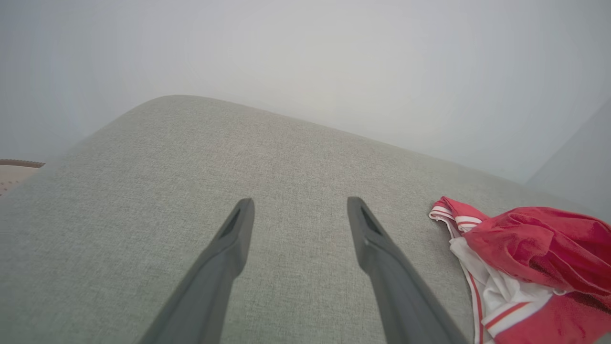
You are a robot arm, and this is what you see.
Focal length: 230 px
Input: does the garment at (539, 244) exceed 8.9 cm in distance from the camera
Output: yep
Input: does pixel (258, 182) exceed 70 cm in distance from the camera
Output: nope
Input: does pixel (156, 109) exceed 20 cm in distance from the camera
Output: yep
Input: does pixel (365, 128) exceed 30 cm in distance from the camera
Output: yep
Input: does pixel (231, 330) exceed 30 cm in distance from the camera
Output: nope
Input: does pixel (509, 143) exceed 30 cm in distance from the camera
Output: yep
